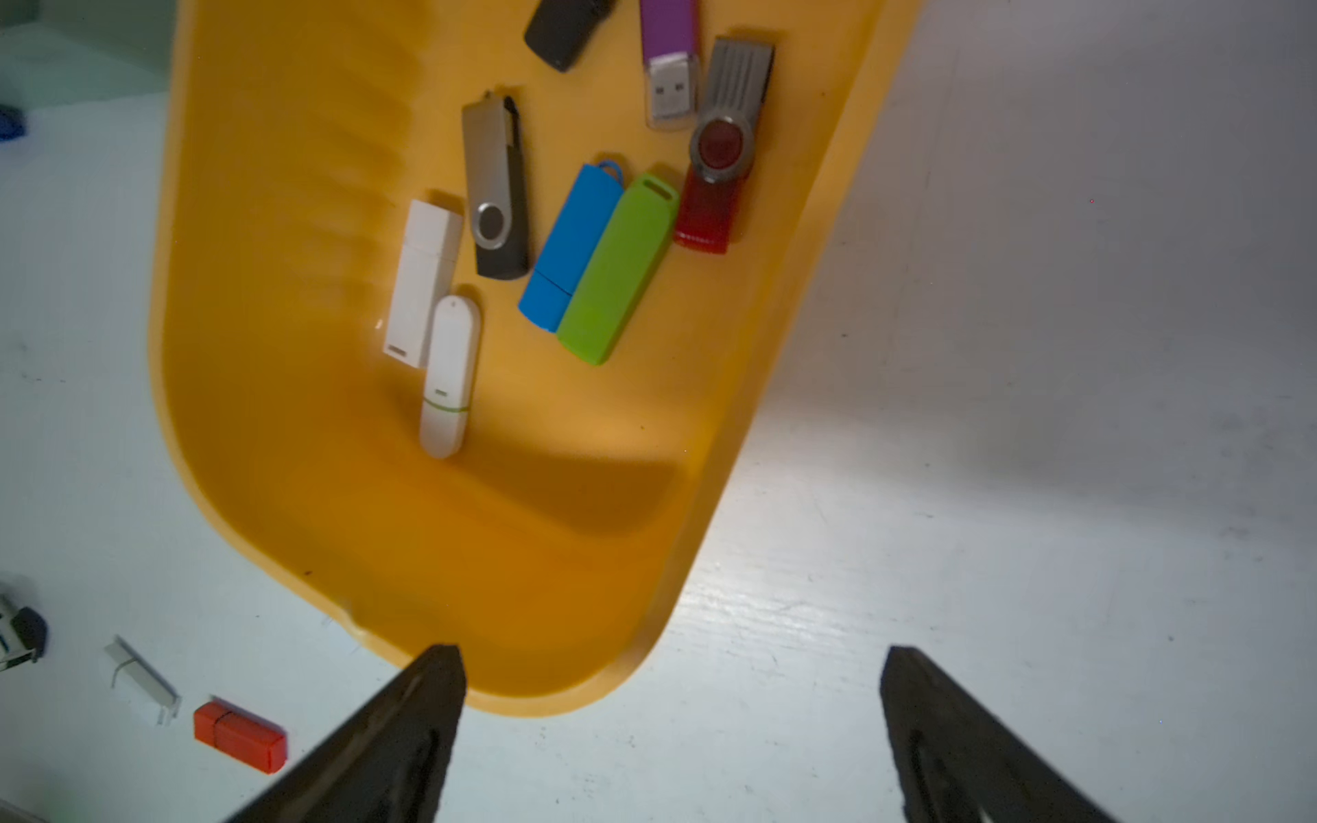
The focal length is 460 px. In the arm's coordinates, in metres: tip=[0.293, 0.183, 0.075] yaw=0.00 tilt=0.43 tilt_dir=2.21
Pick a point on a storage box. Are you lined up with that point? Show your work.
Storage box: at (235, 427)
Where the gripper would land: (712, 542)
Gap right in the picture ≈ -0.134 m
Gap up in the picture ≈ 0.039 m
Picture right, in the arm's axes = (cos(yaw), sin(yaw)) = (cos(0.00), sin(0.00)) = (1.000, 0.000)
Picture up, in the arm's axes = (-sin(yaw), cos(yaw)) = (0.000, 1.000)
Move = gap right × picture right + gap up × picture up = -0.134 × (1.000, 0.000) + 0.039 × (0.000, 1.000) = (-0.134, 0.039) m
Target = tip + move = (0.293, 0.183) + (-0.134, 0.039) = (0.159, 0.222) m
Length of the move = √((-0.134)² + 0.039²) = 0.140 m
Lined up (within 0.02 m)? 0.140 ≥ 0.02, so no
